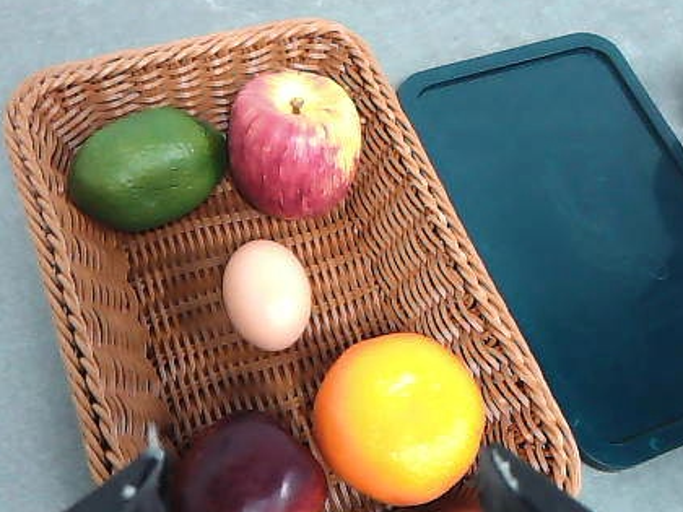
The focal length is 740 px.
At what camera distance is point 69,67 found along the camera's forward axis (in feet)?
1.281

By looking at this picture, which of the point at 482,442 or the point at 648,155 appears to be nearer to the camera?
the point at 482,442

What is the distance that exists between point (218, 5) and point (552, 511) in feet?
1.544

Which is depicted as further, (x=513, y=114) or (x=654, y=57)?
(x=654, y=57)

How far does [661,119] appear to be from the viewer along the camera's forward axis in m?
0.494

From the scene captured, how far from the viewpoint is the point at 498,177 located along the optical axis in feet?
1.513

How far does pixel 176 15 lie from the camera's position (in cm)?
50.0

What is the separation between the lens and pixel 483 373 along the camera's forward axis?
0.353 meters

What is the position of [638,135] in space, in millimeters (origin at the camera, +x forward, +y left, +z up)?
(489, -193, 78)

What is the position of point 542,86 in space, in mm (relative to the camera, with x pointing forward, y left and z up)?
(501, -134, 112)

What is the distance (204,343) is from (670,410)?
254 millimetres

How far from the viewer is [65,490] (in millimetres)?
351

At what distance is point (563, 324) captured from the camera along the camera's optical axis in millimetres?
418

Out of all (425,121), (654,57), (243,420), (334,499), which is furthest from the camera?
(654,57)

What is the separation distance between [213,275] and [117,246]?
5.4 cm

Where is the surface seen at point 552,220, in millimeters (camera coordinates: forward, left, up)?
(451, -127, 21)

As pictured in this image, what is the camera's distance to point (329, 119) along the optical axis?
0.374 metres

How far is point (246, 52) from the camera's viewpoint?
0.415 meters

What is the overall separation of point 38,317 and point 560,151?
1.074ft

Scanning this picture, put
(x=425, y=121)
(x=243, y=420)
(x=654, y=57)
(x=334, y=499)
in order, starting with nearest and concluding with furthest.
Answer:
1. (x=243, y=420)
2. (x=334, y=499)
3. (x=425, y=121)
4. (x=654, y=57)

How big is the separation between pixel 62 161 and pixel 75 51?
4.84 inches

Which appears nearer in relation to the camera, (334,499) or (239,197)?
(334,499)

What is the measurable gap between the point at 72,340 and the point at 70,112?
0.138 meters
